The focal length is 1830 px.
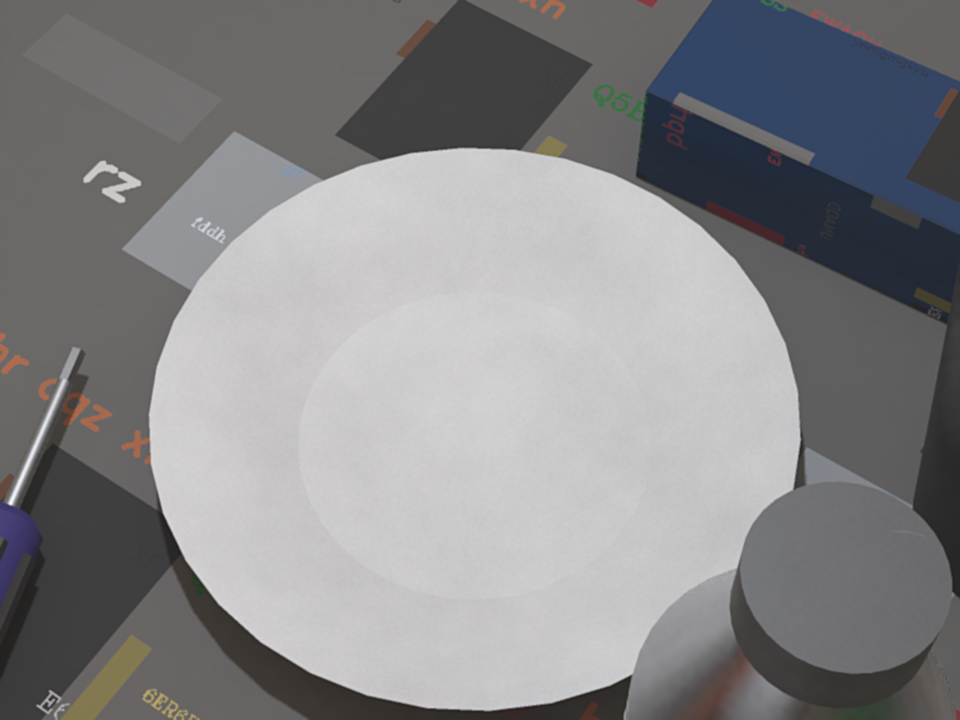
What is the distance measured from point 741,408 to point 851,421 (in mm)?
35

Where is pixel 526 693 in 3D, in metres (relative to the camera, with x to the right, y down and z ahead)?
(0.010, 0.075, 0.410)

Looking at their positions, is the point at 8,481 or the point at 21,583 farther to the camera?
the point at 8,481

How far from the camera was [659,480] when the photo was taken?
457 millimetres

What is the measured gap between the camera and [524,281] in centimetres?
48.9

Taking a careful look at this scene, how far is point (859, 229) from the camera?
1.568 feet

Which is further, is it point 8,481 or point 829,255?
point 829,255

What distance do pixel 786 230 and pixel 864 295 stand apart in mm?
27

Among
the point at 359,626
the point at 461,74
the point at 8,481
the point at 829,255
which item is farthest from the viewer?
the point at 461,74

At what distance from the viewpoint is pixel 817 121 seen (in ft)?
1.563

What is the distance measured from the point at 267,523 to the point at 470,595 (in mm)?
52

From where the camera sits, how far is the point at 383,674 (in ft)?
1.361

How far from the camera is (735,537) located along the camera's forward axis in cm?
43.4

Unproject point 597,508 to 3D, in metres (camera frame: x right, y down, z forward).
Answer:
(0.029, 0.037, 0.455)

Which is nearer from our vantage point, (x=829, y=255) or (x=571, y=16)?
(x=829, y=255)

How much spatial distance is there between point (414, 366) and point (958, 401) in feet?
0.486

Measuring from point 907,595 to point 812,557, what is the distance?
0.046 feet

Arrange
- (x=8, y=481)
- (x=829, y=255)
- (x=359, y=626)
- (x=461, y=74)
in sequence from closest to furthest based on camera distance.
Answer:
(x=359, y=626)
(x=8, y=481)
(x=829, y=255)
(x=461, y=74)

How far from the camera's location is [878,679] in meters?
0.255

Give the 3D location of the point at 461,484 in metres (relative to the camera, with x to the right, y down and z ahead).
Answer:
(-0.005, 0.031, 0.458)

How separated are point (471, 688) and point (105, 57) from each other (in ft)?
0.762

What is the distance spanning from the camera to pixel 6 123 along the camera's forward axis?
52.5cm

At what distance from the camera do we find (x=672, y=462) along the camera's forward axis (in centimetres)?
45.8
